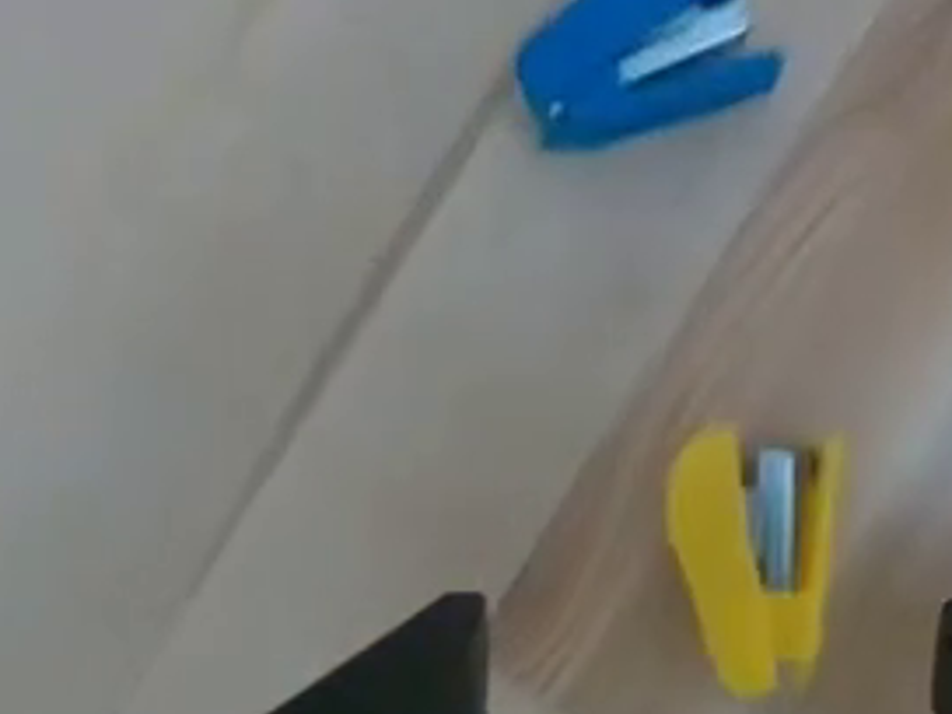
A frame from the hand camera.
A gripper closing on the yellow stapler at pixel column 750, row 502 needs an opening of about 22 millimeters.
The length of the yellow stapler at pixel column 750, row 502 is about 36 millimeters.
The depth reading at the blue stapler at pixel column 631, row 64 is 171 millimeters.
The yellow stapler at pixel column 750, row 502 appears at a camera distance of 171 millimeters.
